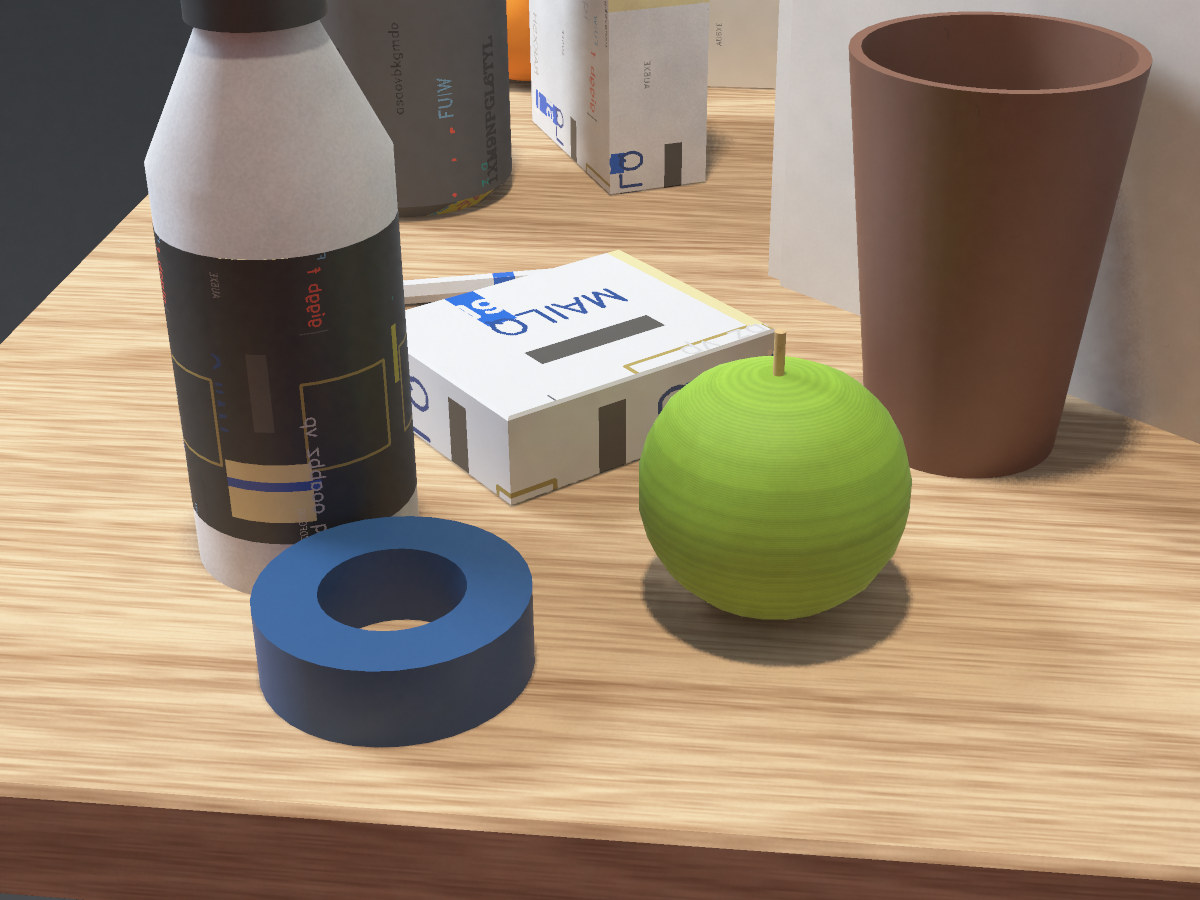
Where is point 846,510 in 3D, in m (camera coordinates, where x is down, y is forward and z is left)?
(0.013, 0.360, -0.051)

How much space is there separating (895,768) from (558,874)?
0.231ft

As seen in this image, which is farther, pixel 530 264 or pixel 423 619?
pixel 530 264

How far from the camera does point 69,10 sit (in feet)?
14.21

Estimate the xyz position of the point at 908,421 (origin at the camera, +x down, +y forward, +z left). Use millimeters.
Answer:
(-7, 444, -79)

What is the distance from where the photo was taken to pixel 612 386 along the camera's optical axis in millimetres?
440

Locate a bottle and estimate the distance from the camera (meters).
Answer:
[280, 285], 0.362 meters

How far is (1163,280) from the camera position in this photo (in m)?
0.45

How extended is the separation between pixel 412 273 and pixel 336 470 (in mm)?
193

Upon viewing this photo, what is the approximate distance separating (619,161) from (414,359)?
197 millimetres

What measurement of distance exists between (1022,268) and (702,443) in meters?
0.10

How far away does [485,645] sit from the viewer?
13.79 inches

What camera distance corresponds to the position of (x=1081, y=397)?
1.591ft

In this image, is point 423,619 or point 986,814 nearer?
point 986,814

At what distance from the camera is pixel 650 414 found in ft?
1.48

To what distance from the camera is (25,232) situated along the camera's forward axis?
3.00 meters

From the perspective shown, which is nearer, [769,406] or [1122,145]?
[769,406]

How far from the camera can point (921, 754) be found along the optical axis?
1.143ft
